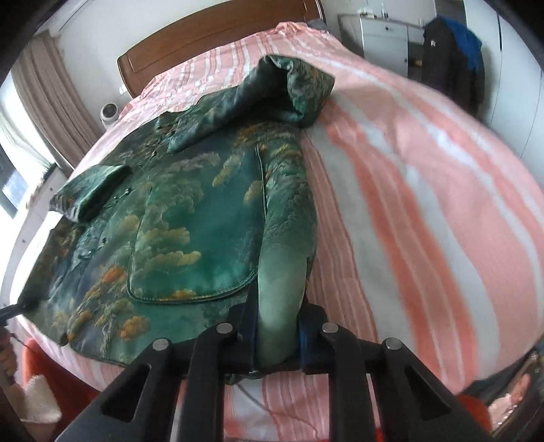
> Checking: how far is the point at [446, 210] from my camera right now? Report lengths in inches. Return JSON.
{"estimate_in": 5.9}
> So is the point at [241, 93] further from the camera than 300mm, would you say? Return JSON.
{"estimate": false}
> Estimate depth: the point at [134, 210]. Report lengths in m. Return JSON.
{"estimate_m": 0.209}
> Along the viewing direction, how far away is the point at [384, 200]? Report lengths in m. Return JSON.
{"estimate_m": 0.172}
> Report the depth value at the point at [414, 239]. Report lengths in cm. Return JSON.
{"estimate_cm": 14.6}
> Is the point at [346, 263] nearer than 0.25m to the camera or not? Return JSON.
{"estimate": true}
